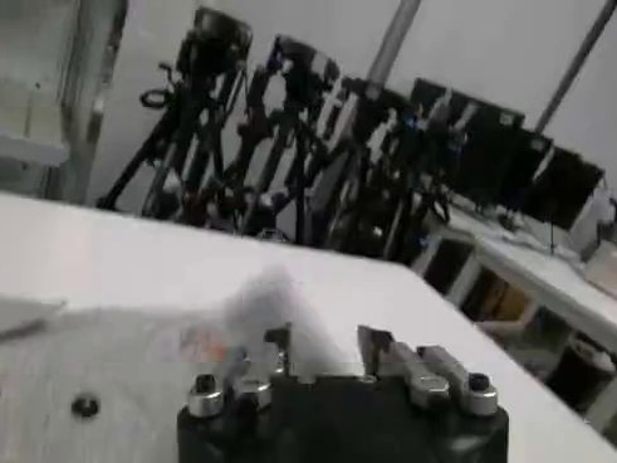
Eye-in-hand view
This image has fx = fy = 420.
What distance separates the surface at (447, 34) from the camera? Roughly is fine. ~72 inches
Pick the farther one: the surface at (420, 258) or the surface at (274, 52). the surface at (420, 258)
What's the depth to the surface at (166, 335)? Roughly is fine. ~12 inches
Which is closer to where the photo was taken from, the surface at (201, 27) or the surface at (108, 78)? the surface at (108, 78)
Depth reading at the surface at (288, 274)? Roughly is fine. ~20 inches
